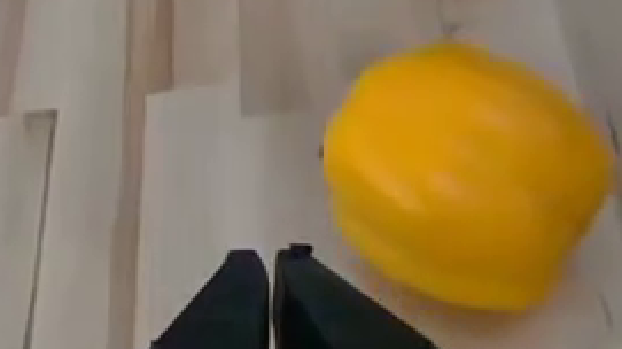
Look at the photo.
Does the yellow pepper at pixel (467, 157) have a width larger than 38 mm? Yep.
